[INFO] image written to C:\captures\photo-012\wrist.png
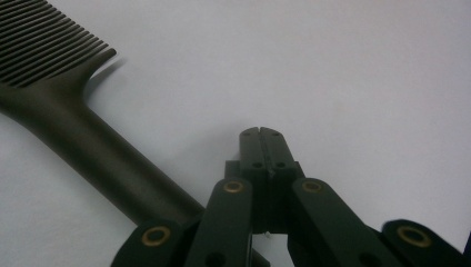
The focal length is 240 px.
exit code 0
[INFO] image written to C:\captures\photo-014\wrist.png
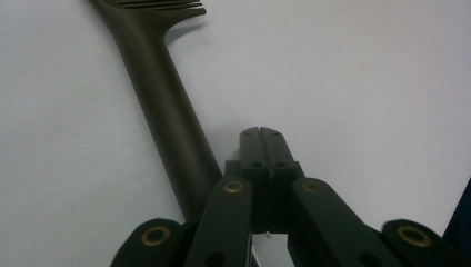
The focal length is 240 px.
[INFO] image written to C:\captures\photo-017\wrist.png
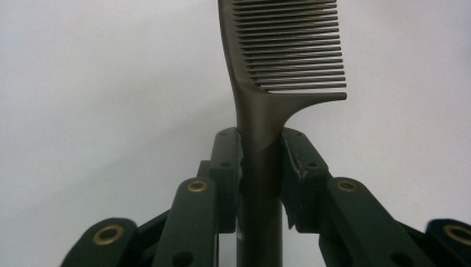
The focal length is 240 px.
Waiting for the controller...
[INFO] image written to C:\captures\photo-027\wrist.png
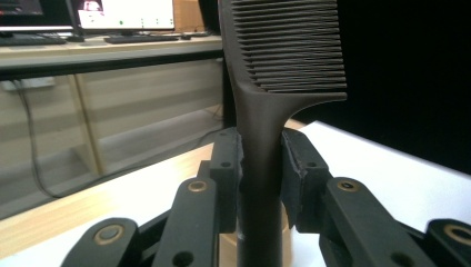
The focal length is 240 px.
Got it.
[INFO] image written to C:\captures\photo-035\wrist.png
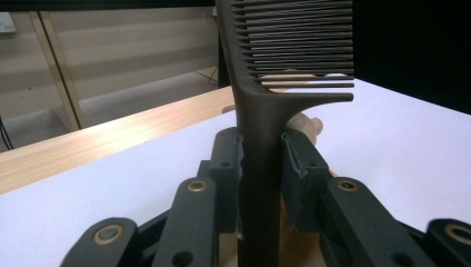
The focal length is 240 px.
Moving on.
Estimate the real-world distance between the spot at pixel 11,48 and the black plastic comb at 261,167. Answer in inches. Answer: about 49.2 in
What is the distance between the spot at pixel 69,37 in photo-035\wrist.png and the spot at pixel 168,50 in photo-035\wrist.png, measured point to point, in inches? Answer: about 18.9 in
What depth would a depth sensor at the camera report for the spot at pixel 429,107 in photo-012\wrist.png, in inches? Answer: about 6.4 in
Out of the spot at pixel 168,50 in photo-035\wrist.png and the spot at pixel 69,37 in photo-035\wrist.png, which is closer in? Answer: the spot at pixel 69,37 in photo-035\wrist.png
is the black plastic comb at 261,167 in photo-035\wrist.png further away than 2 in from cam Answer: yes
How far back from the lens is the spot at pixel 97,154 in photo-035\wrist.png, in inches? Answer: about 10.3 in
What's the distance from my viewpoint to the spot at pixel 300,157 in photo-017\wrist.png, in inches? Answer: about 3.2 in
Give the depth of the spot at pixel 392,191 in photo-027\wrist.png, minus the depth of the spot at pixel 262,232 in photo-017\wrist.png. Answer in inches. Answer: 11.6 in
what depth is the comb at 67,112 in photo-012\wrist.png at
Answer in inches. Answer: about 3.4 in
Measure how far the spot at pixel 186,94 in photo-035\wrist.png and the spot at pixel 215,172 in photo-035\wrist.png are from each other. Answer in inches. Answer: about 68.7 in
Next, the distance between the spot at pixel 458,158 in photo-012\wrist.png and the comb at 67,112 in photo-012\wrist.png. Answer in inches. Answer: about 8.5 in
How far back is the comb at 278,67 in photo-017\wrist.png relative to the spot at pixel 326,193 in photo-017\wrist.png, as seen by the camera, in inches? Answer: about 0.8 in
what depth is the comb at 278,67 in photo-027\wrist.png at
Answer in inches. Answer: about 3.7 in
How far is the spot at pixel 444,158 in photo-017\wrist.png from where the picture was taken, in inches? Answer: about 8.3 in
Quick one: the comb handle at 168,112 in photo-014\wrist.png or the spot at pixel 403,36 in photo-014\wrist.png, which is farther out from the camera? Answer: the spot at pixel 403,36 in photo-014\wrist.png
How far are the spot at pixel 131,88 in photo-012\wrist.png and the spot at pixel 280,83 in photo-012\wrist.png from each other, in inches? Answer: about 3.0 in
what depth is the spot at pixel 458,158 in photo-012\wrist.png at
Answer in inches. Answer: about 6.0 in
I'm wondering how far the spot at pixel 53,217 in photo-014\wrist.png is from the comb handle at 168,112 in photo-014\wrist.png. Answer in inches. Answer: about 2.1 in
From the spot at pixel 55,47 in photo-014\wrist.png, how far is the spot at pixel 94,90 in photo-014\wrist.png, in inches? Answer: about 1.0 in
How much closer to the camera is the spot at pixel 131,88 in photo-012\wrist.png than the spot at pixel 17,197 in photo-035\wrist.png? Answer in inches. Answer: 2.9 in
